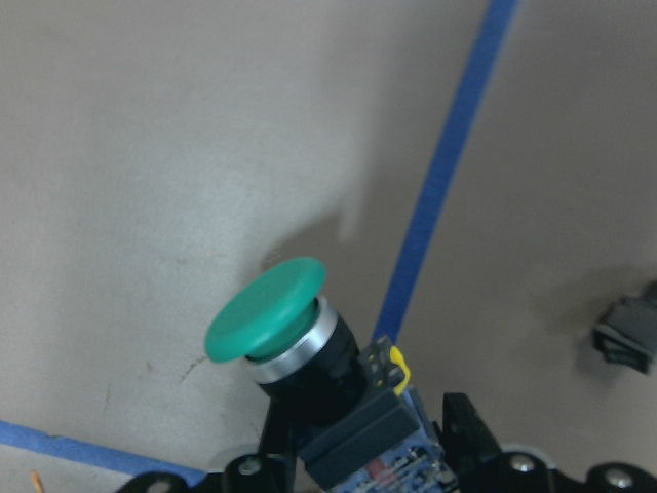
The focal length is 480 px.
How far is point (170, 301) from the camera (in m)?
0.183
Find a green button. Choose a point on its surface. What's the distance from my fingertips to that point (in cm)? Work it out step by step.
Where the fingertips would meet: pixel (368, 419), depth: about 16.0 cm
Green button: pixel (272, 312), depth: about 12.6 cm
Ahead = object depth - fingertip depth = 12.6 - 16.0 = -3.4 cm
Right of the fingertips: about -2.8 cm
Down from the fingertips: about -4.0 cm
Distance = sqrt(ahead^2 + right^2 + down^2) = sqrt((-3.4)^2 + (-2.8)^2 + (-4.0)^2) = 5.9 cm
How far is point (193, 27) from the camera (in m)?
0.165
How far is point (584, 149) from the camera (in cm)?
17.9
